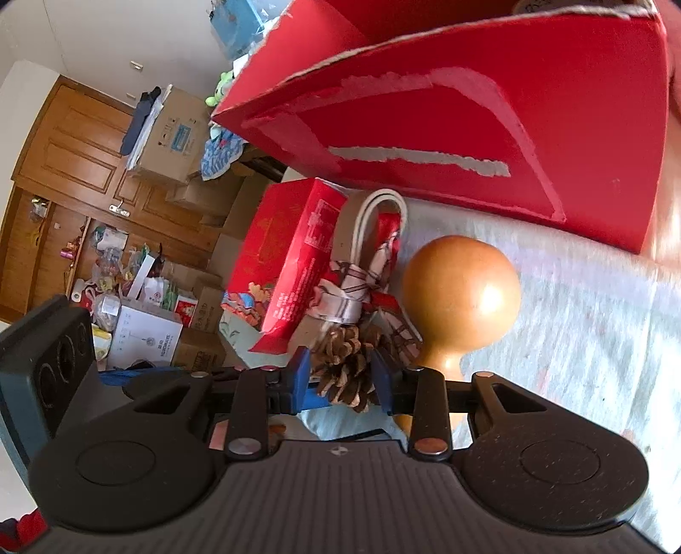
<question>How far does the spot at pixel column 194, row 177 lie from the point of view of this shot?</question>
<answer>About 112.1 centimetres</answer>
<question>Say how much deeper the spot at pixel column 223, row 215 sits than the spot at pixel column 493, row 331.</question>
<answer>About 117.8 centimetres</answer>
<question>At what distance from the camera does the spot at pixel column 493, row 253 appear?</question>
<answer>About 12.6 centimetres</answer>
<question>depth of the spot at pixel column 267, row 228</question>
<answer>About 27.2 centimetres</answer>
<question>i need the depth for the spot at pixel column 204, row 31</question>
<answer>About 79.8 centimetres</answer>
